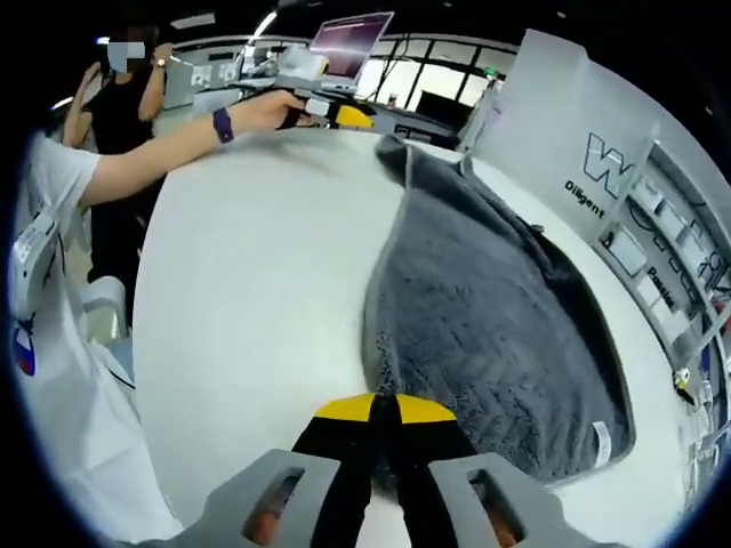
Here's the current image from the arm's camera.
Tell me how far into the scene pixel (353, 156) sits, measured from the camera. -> The camera is 39.8 cm from pixel (353, 156).
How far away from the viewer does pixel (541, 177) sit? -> The camera is 198.0 cm from pixel (541, 177).
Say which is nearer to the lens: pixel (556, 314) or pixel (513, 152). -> Pixel (556, 314), it seems.
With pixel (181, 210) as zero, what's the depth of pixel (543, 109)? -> It's 139.7 cm deeper.
